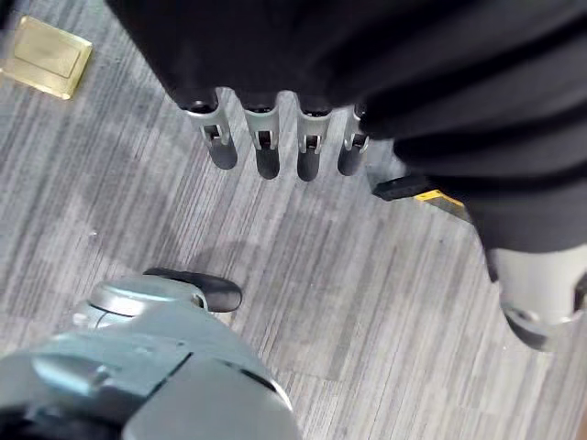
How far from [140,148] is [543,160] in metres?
0.635

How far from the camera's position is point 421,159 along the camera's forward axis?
7.8 centimetres

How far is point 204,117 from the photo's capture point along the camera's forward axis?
11.7cm

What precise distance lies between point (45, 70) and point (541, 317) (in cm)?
76.9

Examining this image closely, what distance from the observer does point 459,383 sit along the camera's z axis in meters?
0.784

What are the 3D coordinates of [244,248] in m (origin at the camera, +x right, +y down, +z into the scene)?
(-0.120, 0.027, 0.612)

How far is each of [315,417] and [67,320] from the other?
0.565m

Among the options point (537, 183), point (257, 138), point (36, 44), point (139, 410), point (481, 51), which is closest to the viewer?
point (481, 51)

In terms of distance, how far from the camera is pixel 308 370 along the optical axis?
0.661 metres

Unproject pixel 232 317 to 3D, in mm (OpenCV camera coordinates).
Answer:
(-144, 173, 607)

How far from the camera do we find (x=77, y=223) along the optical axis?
54.0 cm

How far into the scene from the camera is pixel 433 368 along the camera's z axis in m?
0.756

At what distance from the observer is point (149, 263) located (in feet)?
1.888

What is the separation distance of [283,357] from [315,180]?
0.407 m

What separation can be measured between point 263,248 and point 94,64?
1.552 ft

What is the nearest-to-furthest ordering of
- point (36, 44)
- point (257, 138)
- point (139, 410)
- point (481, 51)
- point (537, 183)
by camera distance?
point (481, 51), point (537, 183), point (139, 410), point (257, 138), point (36, 44)

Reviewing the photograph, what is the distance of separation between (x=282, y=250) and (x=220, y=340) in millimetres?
444

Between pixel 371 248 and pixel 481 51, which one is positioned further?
pixel 371 248

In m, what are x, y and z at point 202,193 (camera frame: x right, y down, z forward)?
(-0.203, -0.089, 0.590)

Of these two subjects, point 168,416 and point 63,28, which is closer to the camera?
point 168,416

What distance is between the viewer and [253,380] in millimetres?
154

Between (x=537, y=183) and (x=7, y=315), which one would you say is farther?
(x=7, y=315)

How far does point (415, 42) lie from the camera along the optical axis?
52mm
